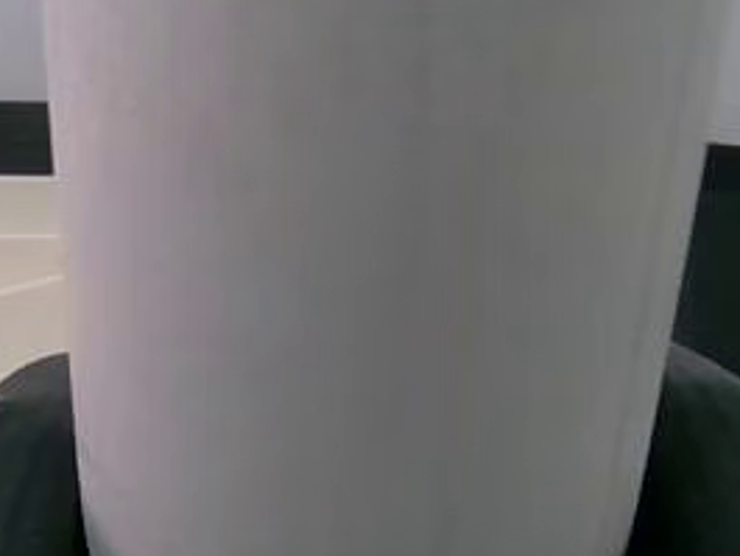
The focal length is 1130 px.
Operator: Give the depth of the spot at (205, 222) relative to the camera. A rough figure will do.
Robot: 5cm.
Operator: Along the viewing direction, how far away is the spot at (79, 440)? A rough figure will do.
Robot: 7cm.
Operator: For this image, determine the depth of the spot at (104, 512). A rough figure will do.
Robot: 6cm.
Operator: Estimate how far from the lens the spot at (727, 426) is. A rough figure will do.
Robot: 7cm.
